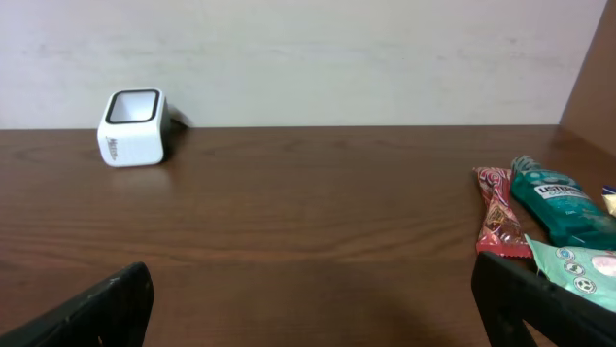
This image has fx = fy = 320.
**What's the z-distance of the spot at [204, 199] from the camera? Answer in a sentence.**
Looking through the camera, the spot at [204, 199] is about 16.2 inches away.

**From this vantage point, how far off is the spot at [41, 260]? Answer in a sentence.**
The estimated depth of the spot at [41, 260] from the camera is 12.6 inches.

**Range to the spot at [180, 291]? Answer in a sentence.**
The distance from the camera to the spot at [180, 291] comes out to 11.4 inches.

